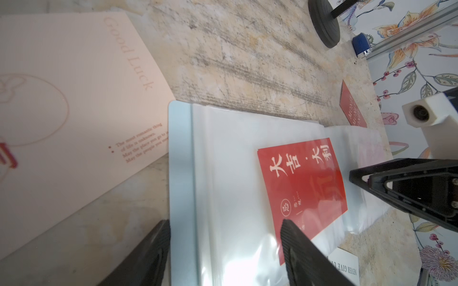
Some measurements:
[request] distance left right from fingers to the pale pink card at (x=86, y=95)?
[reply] Maybe 7.7 cm to the left.
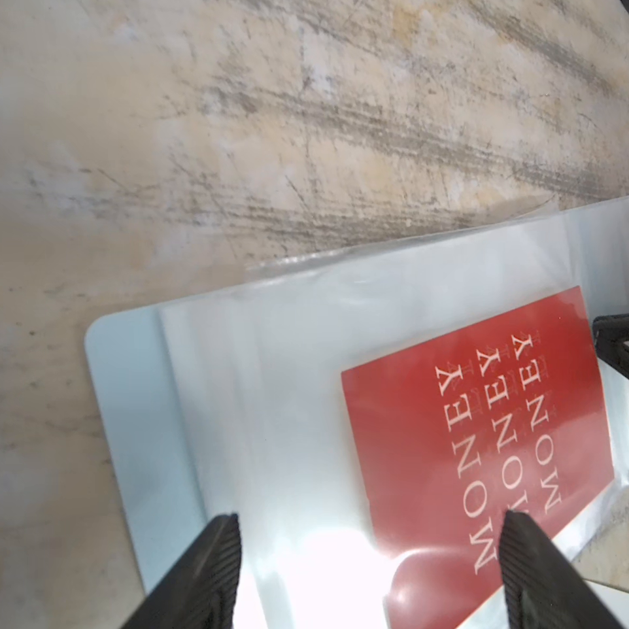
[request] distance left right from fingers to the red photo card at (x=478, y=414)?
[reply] Maybe 3.7 cm to the right.
